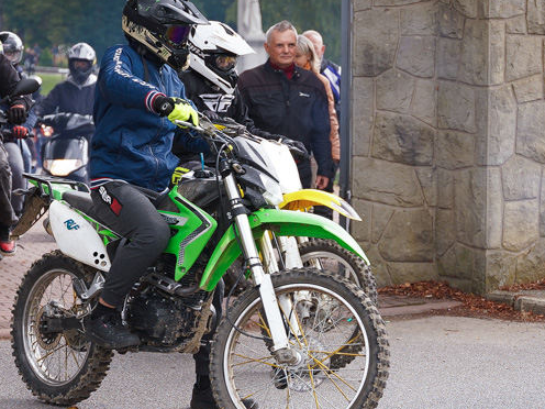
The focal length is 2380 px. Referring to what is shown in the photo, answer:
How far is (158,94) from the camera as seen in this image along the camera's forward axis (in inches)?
394

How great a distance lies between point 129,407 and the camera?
456 inches

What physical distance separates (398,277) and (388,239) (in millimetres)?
309

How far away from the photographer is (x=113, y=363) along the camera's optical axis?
1356cm

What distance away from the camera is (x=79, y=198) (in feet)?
36.8

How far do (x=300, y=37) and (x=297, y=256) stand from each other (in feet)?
24.3

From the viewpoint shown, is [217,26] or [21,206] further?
[21,206]

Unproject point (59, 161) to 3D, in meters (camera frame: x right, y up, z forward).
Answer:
(-2.42, 0.49, 27.04)

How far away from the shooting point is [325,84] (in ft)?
61.2

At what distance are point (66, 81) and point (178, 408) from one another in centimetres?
1750

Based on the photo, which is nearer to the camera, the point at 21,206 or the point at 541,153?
the point at 541,153

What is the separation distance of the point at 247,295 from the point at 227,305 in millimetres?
1520

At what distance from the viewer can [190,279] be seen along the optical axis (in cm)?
1060

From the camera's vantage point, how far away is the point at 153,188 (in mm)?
11132

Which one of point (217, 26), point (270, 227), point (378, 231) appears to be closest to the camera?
point (270, 227)

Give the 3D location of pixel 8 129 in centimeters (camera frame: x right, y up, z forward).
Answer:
(-231, 66, 2082)

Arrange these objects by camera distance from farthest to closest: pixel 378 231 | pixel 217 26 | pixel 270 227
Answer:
pixel 378 231 → pixel 217 26 → pixel 270 227

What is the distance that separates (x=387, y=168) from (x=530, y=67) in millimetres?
1356

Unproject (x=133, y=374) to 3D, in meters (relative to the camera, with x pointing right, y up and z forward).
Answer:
(-0.76, -0.93, 13.03)

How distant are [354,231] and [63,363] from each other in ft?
21.5

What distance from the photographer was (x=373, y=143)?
17746 mm

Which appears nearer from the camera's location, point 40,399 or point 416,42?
point 40,399

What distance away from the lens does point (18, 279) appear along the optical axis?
19623mm
